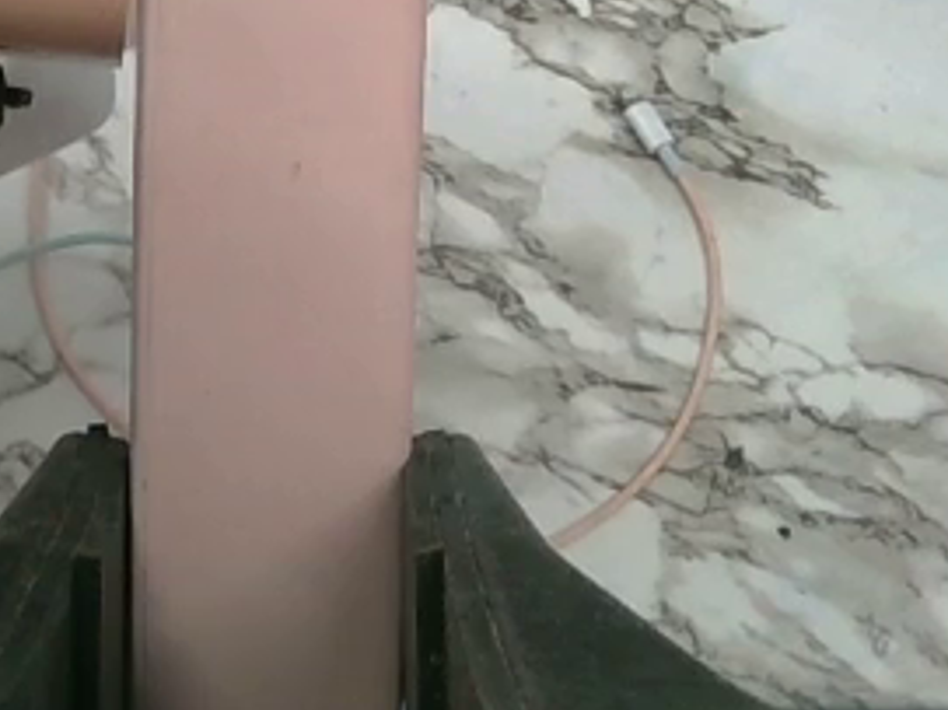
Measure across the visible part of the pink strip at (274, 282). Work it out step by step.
Real size ≈ 2.6 cm
Edge pixels: (137, 278), (414, 287)
Size in the image = √((414 - 137)² + (287 - 278)²) = 277 px
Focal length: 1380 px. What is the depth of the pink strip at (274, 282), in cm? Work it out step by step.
Depth = focal length × real size / size in the image = 1380 × 2.6 / 277 = 13.0 cm
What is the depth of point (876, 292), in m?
0.37
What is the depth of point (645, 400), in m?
0.36
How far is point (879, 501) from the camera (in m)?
0.35
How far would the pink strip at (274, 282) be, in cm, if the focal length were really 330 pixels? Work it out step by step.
Depth = focal length × real size / size in the image = 330 × 2.6 / 277 = 3.1 cm
